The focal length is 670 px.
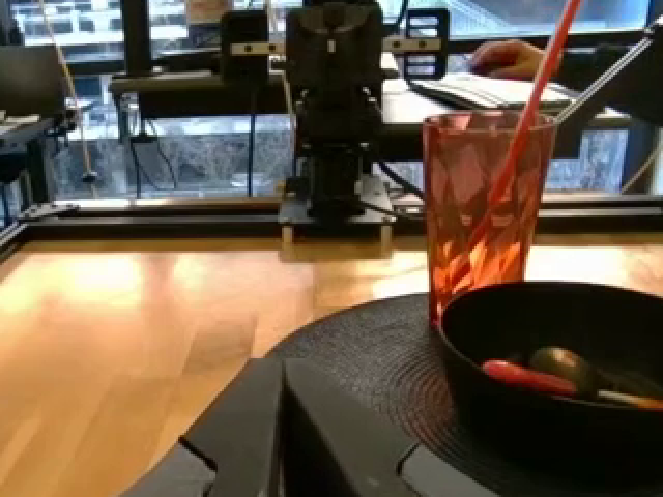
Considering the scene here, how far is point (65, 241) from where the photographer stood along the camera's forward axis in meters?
0.769

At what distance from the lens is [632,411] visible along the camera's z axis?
33.7 cm

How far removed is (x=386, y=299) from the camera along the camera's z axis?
0.605 meters

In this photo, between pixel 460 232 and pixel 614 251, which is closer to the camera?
pixel 460 232

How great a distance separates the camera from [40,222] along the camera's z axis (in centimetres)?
77.6

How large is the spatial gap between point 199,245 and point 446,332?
0.388 m

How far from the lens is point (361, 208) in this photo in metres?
0.770

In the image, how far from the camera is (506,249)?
502mm

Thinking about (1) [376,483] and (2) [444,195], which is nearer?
(1) [376,483]

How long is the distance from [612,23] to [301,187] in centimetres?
311.5

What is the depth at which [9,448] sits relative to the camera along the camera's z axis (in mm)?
385

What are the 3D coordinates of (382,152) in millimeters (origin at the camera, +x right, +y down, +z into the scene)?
(71, -144, 1046)

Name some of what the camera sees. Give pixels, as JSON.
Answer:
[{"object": "red straw", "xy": [558, 36]}]

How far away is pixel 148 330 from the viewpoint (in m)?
0.545

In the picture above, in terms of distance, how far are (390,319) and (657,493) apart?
23.9 centimetres

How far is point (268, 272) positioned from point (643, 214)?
39.7 centimetres

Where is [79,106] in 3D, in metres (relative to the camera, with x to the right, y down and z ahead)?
(-0.910, -0.516, 2.329)

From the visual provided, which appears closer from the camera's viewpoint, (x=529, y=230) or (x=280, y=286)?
(x=529, y=230)
